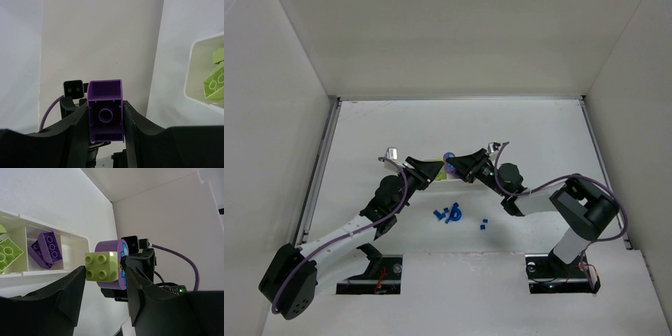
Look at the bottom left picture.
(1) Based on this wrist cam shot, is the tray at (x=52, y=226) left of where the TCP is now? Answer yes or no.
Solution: yes
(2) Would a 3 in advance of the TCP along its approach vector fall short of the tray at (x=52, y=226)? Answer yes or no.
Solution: yes
